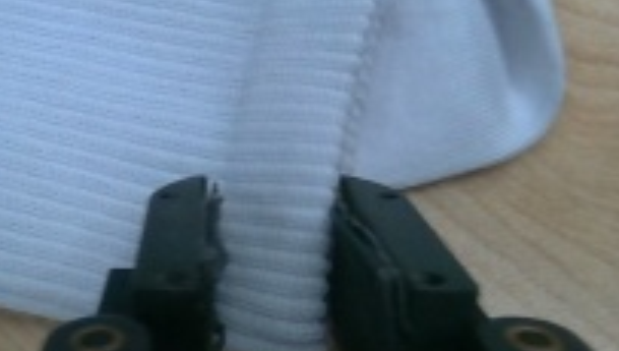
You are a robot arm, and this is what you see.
How far is the spot at pixel [153, 257] from me, looking through this camera? Roughly is fine. Write numbers in words. Answer: three inches
depth of the spot at pixel [263, 105]
Roughly is fine. Write numbers in words. Answer: four inches
What depth does the camera see the spot at pixel [89, 291] at? Roughly is fine. Write numbers in words. Answer: four inches
